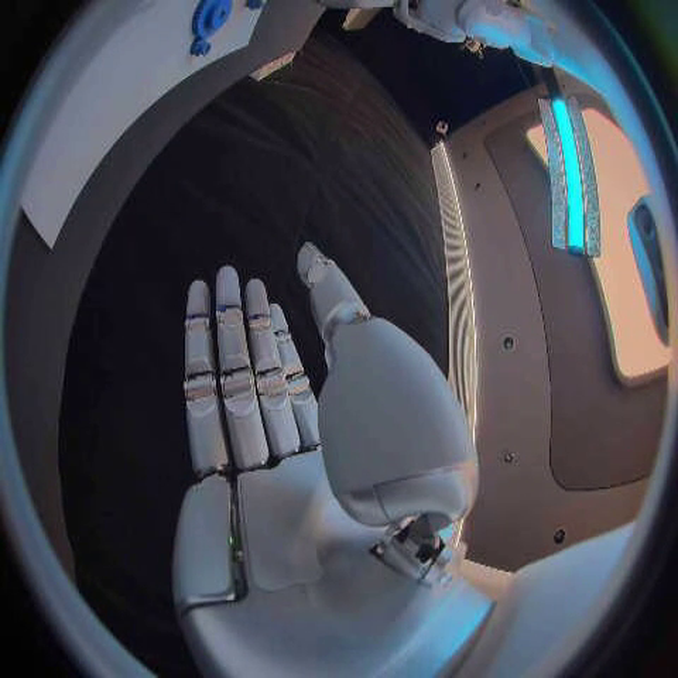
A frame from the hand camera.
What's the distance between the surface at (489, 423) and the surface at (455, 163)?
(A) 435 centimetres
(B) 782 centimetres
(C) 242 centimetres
C
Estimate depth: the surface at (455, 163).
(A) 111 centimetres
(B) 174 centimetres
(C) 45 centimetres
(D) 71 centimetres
B
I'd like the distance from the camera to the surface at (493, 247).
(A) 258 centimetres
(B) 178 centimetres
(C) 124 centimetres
C
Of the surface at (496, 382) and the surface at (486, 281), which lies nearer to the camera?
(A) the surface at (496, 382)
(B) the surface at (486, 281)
A
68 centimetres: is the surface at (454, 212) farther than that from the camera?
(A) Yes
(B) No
A
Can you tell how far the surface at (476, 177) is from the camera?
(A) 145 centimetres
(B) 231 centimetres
A
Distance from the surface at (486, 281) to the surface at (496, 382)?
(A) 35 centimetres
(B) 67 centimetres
B
